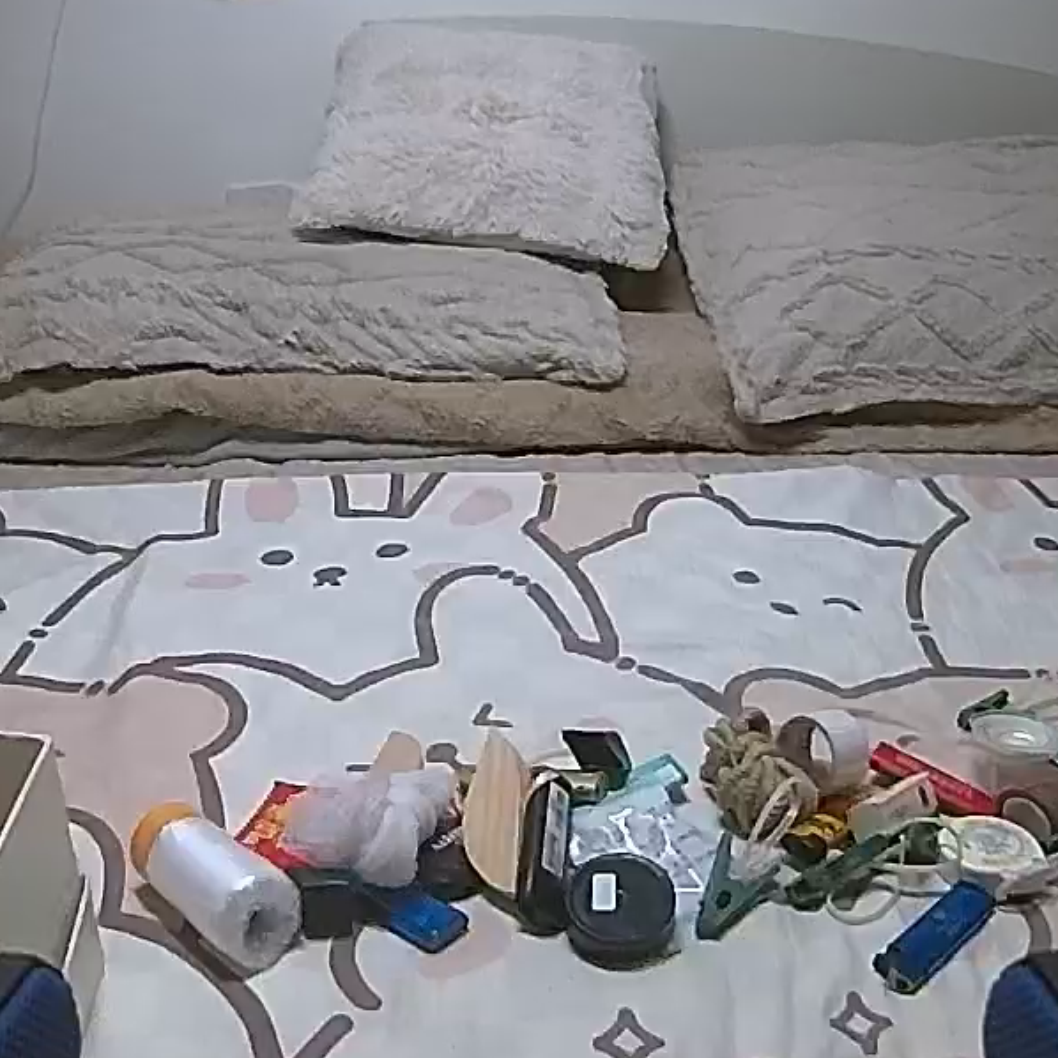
Q1. If the fingers spread to 30mm, is the black round tin located at (618,913) too wide for them? True or false?
A1. True.

Q2. To bring the white spool to the black round tin located at (618,913), should the robot move it toward the left or the right side of the image?
A2. right

Q3. For a robot that picked up the blue lighter, which way would it carry it to reach the white spool, left or right in the frame?
A3. left

